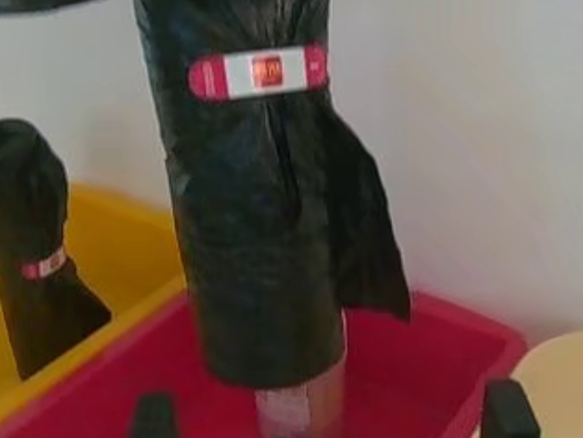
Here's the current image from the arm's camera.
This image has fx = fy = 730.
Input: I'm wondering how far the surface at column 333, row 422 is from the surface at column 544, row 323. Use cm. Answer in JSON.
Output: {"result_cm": 12.6}
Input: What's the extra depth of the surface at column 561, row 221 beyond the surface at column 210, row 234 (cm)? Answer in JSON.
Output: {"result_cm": 16.4}
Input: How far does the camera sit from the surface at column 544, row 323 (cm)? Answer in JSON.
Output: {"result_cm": 38.8}
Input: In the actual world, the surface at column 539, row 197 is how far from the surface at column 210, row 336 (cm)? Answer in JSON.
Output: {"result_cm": 21.4}
